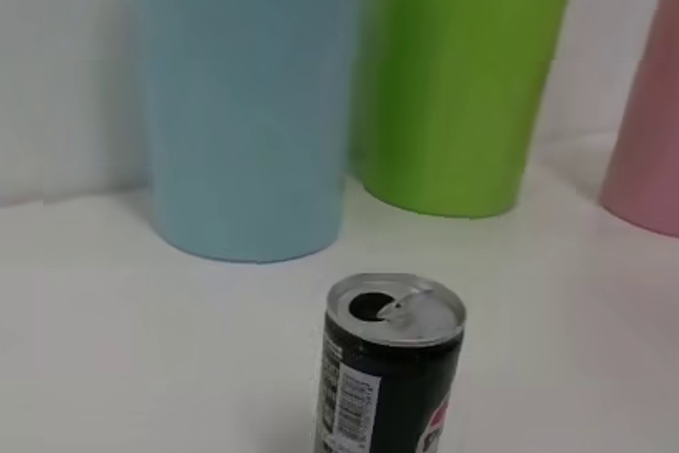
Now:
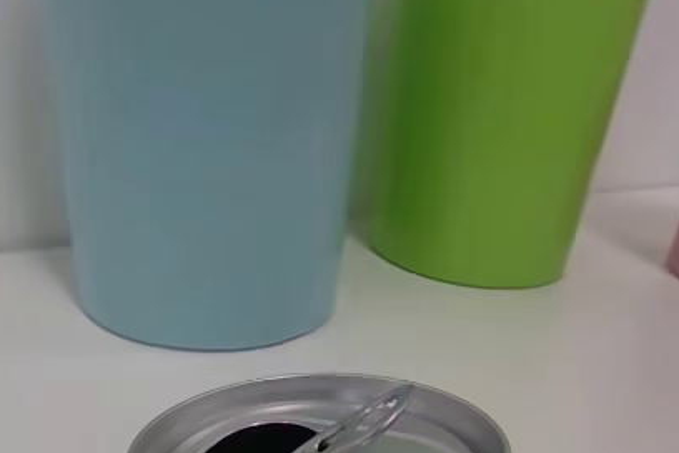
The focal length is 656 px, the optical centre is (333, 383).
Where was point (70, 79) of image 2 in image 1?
[163, 75]
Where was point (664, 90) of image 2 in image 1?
[615, 49]
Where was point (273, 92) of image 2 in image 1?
[298, 83]
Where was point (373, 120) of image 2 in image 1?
[368, 86]
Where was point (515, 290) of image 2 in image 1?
[474, 219]
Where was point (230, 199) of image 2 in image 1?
[269, 155]
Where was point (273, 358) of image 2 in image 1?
[298, 266]
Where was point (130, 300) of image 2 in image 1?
[200, 226]
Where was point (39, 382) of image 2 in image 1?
[144, 280]
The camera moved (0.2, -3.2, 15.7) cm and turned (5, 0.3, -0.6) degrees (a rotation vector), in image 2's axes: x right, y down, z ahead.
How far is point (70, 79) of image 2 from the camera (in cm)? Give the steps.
Match in image 1: (163, 75)
Lens distortion: small
Corrected for the turn = (163, 75) rotated by (-5, -0.3, 0.6) degrees = (168, 140)
Parallax in x = 168 - 70 = 98 px
Pixels from centre = 168 - 333 = -165 px
Depth = (focal length × move right - pixels from centre × move ahead) / parallax = (656 × 0.2 - (-165) × 15.7) / 98 = (131.2 - (-2590.5)) / 98 = 2721.7 / 98 = 27.8 cm
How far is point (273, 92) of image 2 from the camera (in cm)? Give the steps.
Match in image 1: (298, 83)
Lens distortion: small
Corrected for the turn = (298, 83) rotated by (-5, -0.3, 0.6) degrees = (299, 149)
Parallax in y = 149 - 92 = 57 px
Pixels from centre = 149 - 383 = -234 px
Depth = (focal length × move down - pixels from centre × move ahead) / parallax = (656 × (-3.2) - (-234) × 15.7) / 57 = (-2099.2 - (-3673.8)) / 57 = 1574.6 / 57 = 27.6 cm
